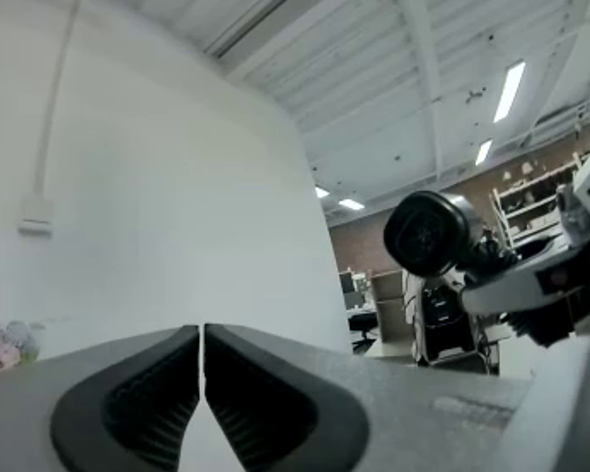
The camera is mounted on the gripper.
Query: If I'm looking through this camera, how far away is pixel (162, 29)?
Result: About 105.9 cm from the camera.
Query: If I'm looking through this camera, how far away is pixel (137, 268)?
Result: About 67.7 cm from the camera.
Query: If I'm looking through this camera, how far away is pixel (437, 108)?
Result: About 273.6 cm from the camera.
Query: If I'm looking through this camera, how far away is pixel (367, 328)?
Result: About 425.0 cm from the camera.
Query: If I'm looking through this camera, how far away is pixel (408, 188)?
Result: About 640.6 cm from the camera.
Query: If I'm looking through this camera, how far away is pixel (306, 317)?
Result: About 150.4 cm from the camera.
